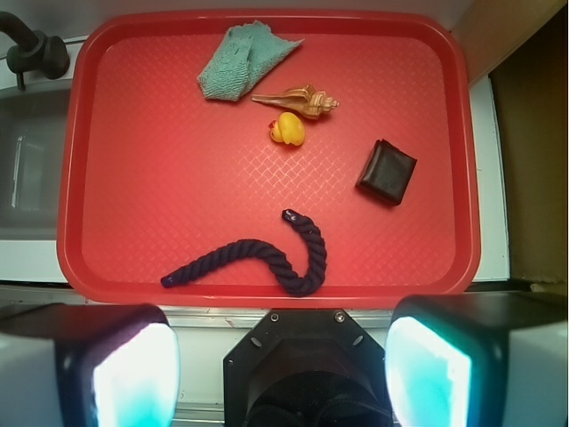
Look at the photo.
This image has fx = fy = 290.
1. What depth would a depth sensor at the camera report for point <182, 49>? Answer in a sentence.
The camera is separated from point <182, 49> by 26.9 cm.
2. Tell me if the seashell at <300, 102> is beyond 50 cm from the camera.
No
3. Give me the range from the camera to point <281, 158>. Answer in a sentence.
The estimated depth of point <281, 158> from the camera is 26.0 cm.
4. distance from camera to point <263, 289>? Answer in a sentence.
The estimated depth of point <263, 289> from the camera is 24.6 cm.
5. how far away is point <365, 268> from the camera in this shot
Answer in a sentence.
In camera coordinates, point <365, 268> has a depth of 25.1 cm.
